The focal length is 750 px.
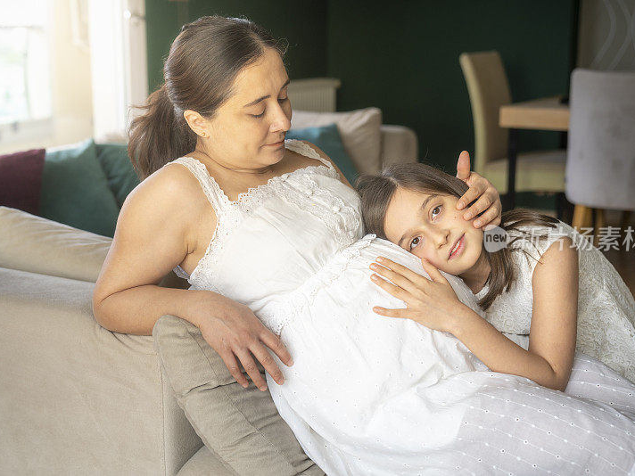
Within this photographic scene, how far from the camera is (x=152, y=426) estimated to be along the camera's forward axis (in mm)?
1350

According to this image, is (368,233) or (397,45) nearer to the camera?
(368,233)

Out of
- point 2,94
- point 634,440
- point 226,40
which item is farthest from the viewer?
point 2,94

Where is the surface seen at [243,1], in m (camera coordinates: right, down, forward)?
(-0.44, -1.40, 4.42)

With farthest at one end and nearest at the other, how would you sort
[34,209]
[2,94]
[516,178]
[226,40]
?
1. [516,178]
2. [2,94]
3. [34,209]
4. [226,40]

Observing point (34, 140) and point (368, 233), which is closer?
point (368, 233)

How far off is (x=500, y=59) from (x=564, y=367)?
3.96m

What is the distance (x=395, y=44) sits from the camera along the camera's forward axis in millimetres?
5424

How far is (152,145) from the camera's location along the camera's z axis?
1.61 metres

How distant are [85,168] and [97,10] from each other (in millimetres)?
1245

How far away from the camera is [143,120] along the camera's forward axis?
1611 mm

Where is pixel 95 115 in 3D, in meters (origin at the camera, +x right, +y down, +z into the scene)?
(-1.03, -0.57, 3.47)

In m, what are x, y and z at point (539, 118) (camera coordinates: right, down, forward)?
(1.05, -0.57, 3.53)

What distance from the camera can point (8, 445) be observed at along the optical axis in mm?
1545

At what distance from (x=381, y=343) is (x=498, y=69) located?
3.46 metres

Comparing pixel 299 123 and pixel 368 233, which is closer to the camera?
pixel 368 233

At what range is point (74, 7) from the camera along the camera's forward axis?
330 cm

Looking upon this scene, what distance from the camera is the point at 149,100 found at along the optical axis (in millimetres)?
1620

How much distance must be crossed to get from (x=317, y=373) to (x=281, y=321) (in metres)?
0.12

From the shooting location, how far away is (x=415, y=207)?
141 cm

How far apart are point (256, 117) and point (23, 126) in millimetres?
2343

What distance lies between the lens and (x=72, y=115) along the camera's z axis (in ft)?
11.5

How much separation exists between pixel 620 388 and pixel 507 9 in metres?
4.20
